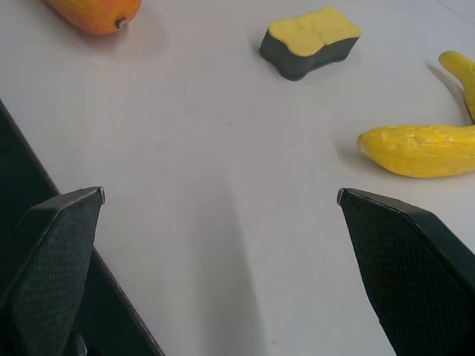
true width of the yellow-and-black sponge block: 38 mm
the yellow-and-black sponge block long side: 69 mm
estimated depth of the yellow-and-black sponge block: 227 mm
